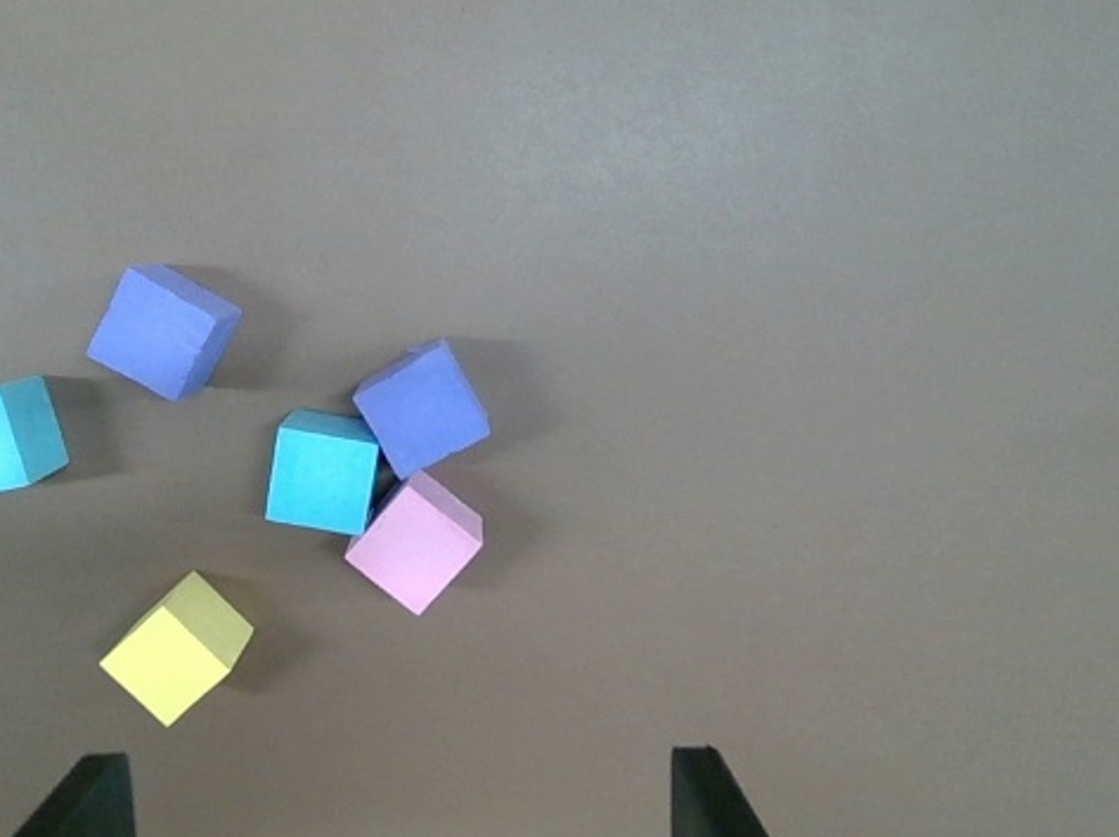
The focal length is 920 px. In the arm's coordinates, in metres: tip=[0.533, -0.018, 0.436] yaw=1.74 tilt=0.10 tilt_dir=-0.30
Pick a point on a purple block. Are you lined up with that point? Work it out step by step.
Purple block: at (419, 405)
Where the gripper would land: (469, 400)
Error right in the image: about -0.029 m
Error up in the image: about -0.002 m
Image right, in the arm's axes = (cos(yaw), sin(yaw)) = (cos(1.74), sin(1.74)) = (-0.168, 0.986)
Image up, in the arm's axes = (-sin(yaw), cos(yaw)) = (-0.986, -0.168)
Move = error right * image right + error up * image up = -0.029 * (-0.168, 0.986) + (-0.002) * (-0.986, -0.168) = (0.007, -0.028) m
Goal = tip + move = (0.533, -0.018) + (0.007, -0.028) = (0.540, -0.046) m
Length of the move = sqrt(0.007^2 + (-0.028)^2) = 0.029 m
Lined up (within 0.02 m)? 0.029 >= 0.02, so no
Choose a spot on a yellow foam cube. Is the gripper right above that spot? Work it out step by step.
Yellow foam cube: at (178, 653)
Where the gripper would land: (469, 400)
Error right in the image: about -0.183 m
Error up in the image: about -0.156 m
Image right, in the arm's axes = (cos(yaw), sin(yaw)) = (cos(1.74), sin(1.74)) = (-0.168, 0.986)
Image up, in the arm's axes = (-sin(yaw), cos(yaw)) = (-0.986, -0.168)
Move = error right * image right + error up * image up = -0.183 * (-0.168, 0.986) + (-0.156) * (-0.986, -0.168) = (0.185, -0.154) m
Goal = tip + move = (0.533, -0.018) + (0.185, -0.154) = (0.718, -0.172) m
Length of the move = sqrt(0.185^2 + (-0.154)^2) = 0.241 m
Lined up (within 0.02 m)? 0.241 >= 0.02, so no
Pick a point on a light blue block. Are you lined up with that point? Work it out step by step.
Light blue block: at (325, 464)
Where the gripper would land: (469, 400)
Error right in the image: about -0.087 m
Error up in the image: about -0.038 m
Image right, in the arm's axes = (cos(yaw), sin(yaw)) = (cos(1.74), sin(1.74)) = (-0.168, 0.986)
Image up, in the arm's axes = (-sin(yaw), cos(yaw)) = (-0.986, -0.168)
Move = error right * image right + error up * image up = -0.087 * (-0.168, 0.986) + (-0.038) * (-0.986, -0.168) = (0.052, -0.079) m
Goal = tip + move = (0.533, -0.018) + (0.052, -0.079) = (0.585, -0.097) m
Length of the move = sqrt(0.052^2 + (-0.079)^2) = 0.095 m
Lined up (within 0.02 m)? 0.095 >= 0.02, so no
